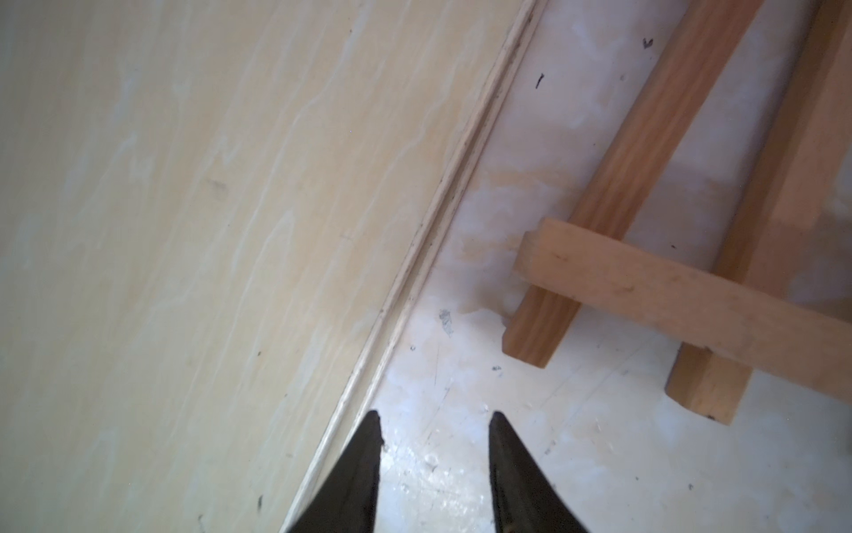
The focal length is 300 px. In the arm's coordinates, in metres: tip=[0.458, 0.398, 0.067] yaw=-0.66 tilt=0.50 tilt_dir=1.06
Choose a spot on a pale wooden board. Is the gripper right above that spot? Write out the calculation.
Pale wooden board: pixel (759, 330)
Where the gripper would land: (438, 376)
Error right in the picture ≈ 0.099 m
Error up in the picture ≈ 0.032 m
Picture right, in the arm's axes = (cos(yaw), sin(yaw)) = (cos(-0.66), sin(-0.66)) = (0.790, -0.613)
Picture up, in the arm's axes = (-sin(yaw), cos(yaw)) = (0.613, 0.790)
Move = error right · picture right + error up · picture up = 0.099 · (0.790, -0.613) + 0.032 · (0.613, 0.790) = (0.098, -0.035) m
Target = tip + move = (0.458, 0.398) + (0.098, -0.035) = (0.556, 0.363) m
Distance to move = √(0.098² + (-0.035)²) = 0.104 m
Lined up (within 0.02 m)? 0.104 ≥ 0.02, so no
